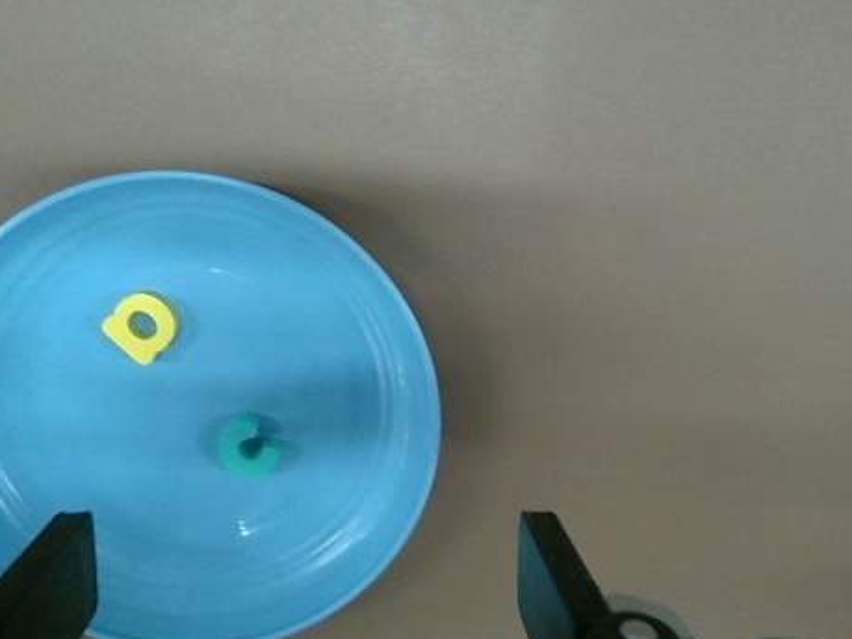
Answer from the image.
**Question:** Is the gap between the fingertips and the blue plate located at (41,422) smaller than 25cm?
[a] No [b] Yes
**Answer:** b

